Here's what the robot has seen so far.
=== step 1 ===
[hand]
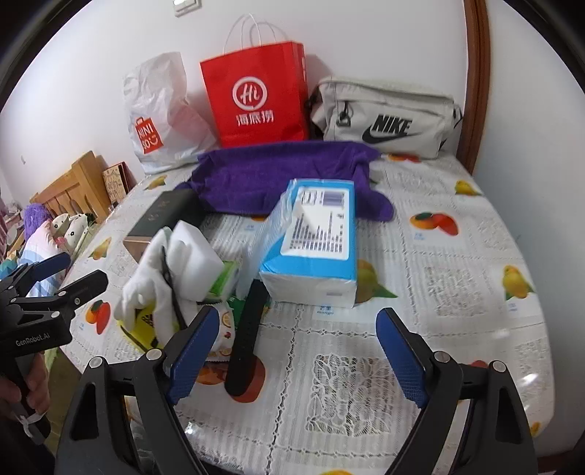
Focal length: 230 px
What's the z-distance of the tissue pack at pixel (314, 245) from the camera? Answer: ~216 millimetres
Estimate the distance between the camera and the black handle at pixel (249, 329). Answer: ~214 millimetres
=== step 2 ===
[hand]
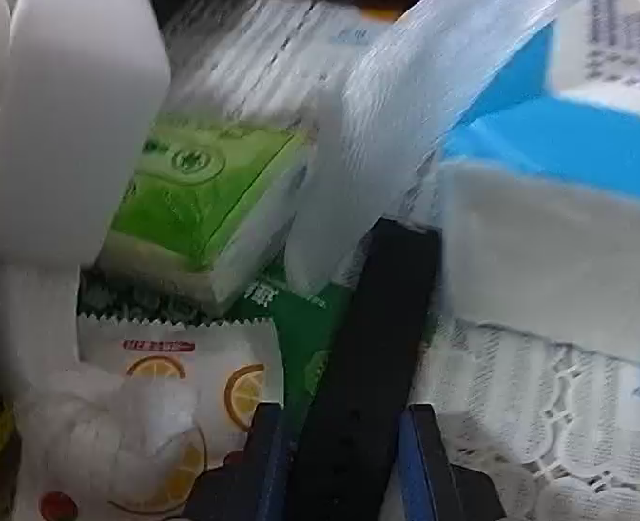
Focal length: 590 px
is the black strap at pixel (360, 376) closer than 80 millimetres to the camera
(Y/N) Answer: N
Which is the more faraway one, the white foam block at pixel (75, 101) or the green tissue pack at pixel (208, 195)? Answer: the green tissue pack
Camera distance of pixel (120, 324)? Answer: ~134 millimetres
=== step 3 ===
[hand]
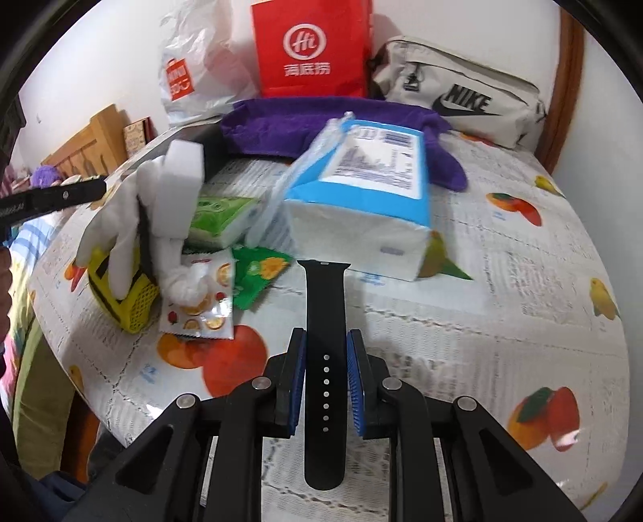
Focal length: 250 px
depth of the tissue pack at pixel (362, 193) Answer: ~141 millimetres
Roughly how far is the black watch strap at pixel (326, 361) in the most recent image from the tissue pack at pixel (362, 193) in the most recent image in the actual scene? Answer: ~96 millimetres
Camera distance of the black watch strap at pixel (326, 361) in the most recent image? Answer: ~102 millimetres
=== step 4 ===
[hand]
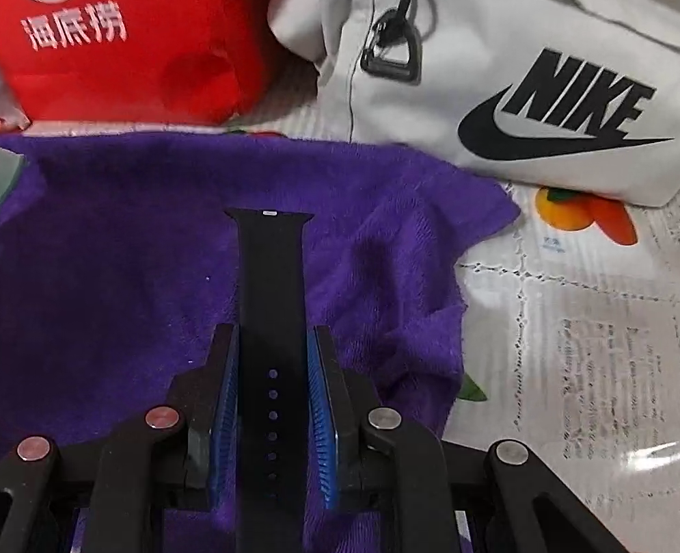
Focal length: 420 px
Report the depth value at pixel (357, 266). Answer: ~203 millimetres
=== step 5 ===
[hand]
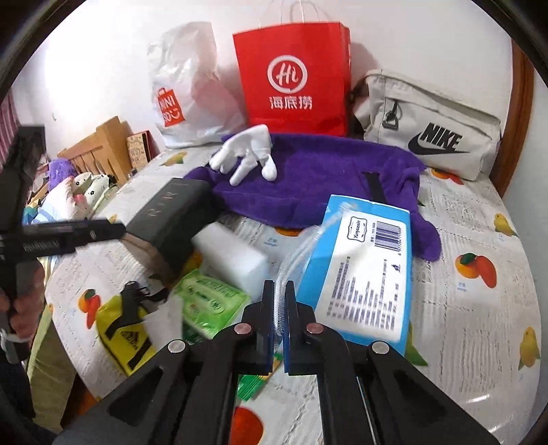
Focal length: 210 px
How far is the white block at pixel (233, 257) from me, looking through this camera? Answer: ~186 millimetres
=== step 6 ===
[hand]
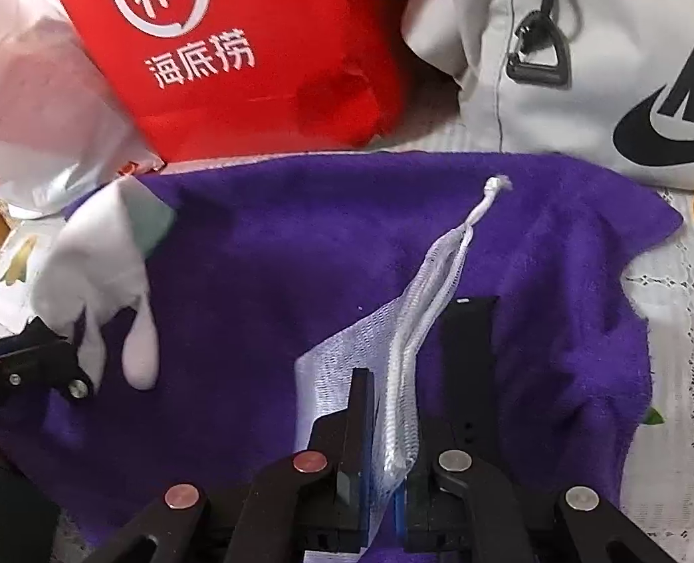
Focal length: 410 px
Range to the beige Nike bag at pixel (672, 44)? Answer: ~119 millimetres
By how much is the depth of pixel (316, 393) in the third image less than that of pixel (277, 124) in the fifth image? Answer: 345 millimetres
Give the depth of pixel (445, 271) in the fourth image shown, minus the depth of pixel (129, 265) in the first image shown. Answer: -111 millimetres
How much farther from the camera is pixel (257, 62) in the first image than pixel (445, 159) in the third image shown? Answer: 130 millimetres
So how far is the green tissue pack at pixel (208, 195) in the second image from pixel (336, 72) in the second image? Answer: ~98 millimetres
